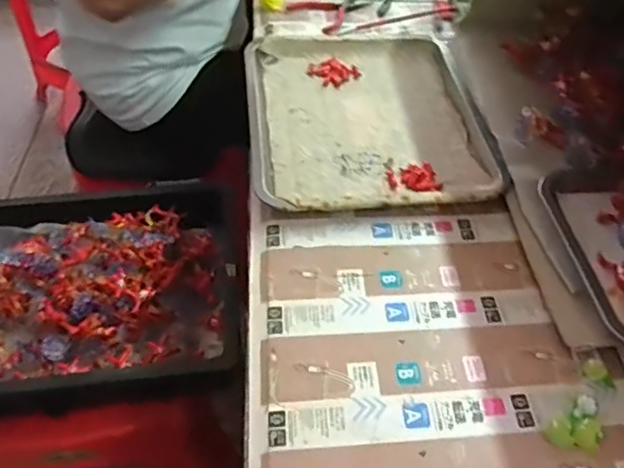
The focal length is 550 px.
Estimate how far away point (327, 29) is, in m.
0.777
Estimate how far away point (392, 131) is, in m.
0.619
